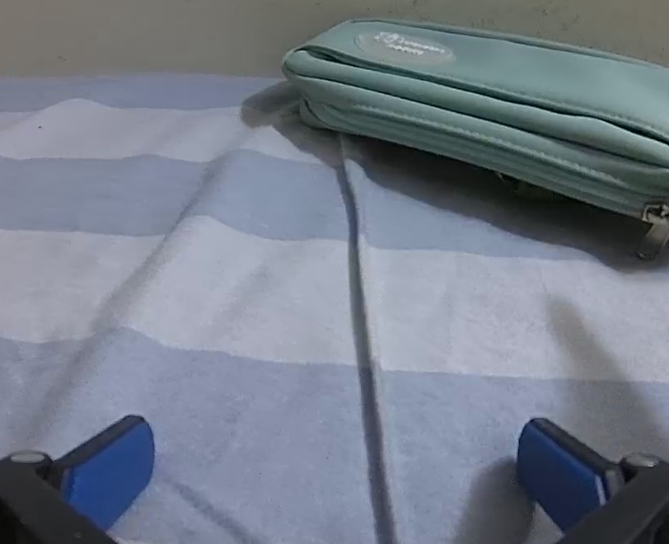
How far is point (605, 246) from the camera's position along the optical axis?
0.230 metres

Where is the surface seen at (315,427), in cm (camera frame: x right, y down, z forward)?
(-0.5, 4.1, 15.9)

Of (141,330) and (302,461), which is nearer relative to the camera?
(302,461)

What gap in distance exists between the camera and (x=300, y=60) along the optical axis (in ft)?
0.950

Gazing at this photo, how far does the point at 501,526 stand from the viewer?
13.7 centimetres

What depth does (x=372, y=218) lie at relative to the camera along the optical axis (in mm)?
236

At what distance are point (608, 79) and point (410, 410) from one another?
175 mm

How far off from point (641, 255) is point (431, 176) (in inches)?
3.76

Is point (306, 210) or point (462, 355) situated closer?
point (462, 355)

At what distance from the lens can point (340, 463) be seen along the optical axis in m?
0.151

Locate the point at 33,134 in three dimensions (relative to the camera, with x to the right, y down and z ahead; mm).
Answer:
(-155, -71, 285)

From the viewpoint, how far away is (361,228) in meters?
0.229

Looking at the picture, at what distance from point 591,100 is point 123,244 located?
0.192 m

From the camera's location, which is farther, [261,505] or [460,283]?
[460,283]

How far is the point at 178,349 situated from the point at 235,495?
0.051 metres

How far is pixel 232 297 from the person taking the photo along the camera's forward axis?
0.195 m

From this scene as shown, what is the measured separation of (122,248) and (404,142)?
125 millimetres

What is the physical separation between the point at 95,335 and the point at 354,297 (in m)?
0.083

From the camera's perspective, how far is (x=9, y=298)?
0.191m

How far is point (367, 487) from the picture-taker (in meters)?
0.145

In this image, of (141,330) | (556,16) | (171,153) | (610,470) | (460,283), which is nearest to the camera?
(610,470)

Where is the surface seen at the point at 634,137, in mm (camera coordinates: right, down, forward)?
(113, -51, 209)

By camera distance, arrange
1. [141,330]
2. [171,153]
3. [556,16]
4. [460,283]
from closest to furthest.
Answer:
1. [141,330]
2. [460,283]
3. [171,153]
4. [556,16]
